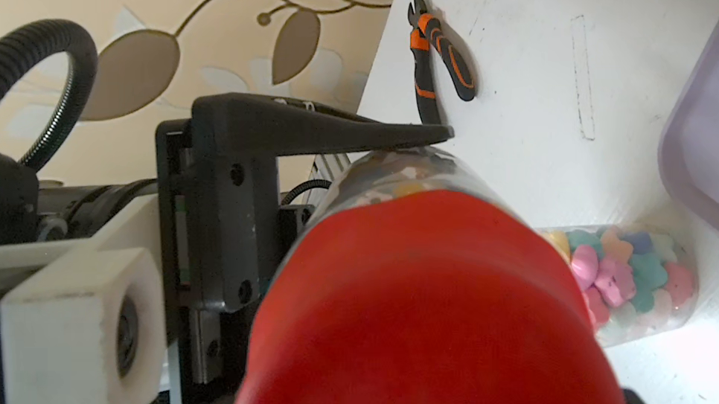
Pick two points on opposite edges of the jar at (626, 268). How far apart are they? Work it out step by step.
True size ≈ 6.4 cm
Edge pixels: (604, 225), (660, 332)
Size in pixels = √((660 - 604)² + (332 - 225)²) = 121 px
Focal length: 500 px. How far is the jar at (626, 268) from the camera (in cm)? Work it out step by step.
Distance from the camera = focal length · true size / size in pixels = 500 · 6.4 / 121 = 26.4 cm
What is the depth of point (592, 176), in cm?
35.6
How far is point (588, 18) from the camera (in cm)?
36.6
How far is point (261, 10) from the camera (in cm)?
63.3
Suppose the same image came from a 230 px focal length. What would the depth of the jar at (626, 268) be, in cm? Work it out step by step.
Distance from the camera = focal length · true size / size in pixels = 230 · 6.4 / 121 = 12.2 cm
